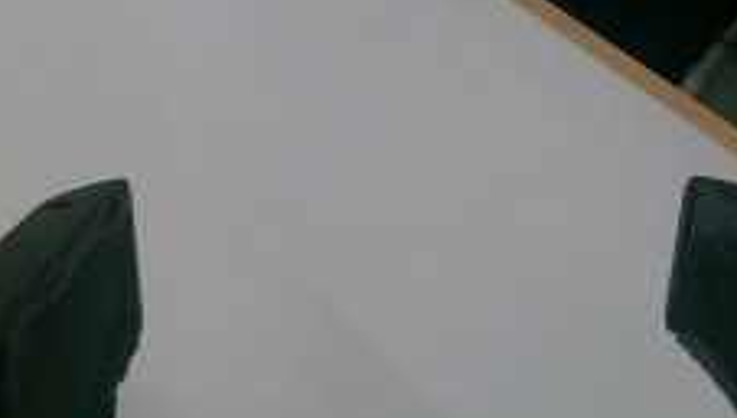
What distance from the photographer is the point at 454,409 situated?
19.5cm

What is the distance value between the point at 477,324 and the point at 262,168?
8.6 cm

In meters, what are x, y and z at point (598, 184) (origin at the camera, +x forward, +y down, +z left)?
(0.313, -0.011, -0.100)

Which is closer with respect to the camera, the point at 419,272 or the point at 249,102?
the point at 419,272

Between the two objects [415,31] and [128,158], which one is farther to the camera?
[415,31]

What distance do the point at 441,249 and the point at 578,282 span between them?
0.177 feet

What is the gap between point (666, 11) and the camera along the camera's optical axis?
1.611m

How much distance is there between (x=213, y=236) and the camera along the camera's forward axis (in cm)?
20.6

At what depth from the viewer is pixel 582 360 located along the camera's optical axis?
0.747 ft

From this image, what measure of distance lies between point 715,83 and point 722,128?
1.350 meters

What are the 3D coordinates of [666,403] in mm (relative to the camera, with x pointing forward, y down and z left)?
(228, 61, -93)

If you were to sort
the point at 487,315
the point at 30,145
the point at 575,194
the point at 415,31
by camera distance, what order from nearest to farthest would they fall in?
the point at 30,145, the point at 487,315, the point at 575,194, the point at 415,31

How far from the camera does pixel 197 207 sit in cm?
21.1

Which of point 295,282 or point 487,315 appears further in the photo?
point 487,315

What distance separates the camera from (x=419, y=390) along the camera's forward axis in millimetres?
195

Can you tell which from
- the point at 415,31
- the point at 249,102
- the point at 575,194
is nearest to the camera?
the point at 249,102

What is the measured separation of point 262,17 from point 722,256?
25.4 centimetres

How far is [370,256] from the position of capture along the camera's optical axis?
0.740ft

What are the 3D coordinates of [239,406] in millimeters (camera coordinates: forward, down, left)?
(171, 47, 31)

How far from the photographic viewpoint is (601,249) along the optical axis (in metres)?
0.276

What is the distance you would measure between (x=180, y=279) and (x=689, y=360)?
0.566 ft

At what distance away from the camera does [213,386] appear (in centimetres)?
17.2

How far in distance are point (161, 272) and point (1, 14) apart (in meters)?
0.124
